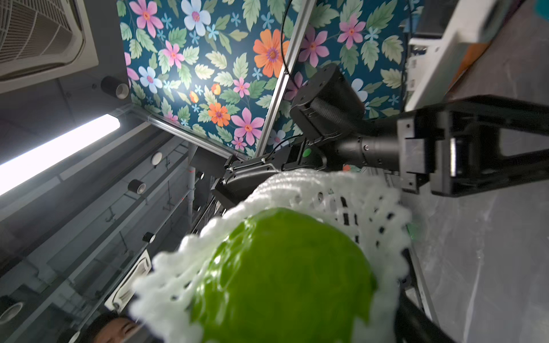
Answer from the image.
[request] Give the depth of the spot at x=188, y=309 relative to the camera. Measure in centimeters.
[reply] Roughly 6.0 cm from the viewpoint.
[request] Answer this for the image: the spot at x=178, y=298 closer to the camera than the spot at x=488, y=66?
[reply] Yes
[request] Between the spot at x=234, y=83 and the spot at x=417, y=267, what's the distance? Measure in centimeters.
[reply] My estimate is 66.2 cm.
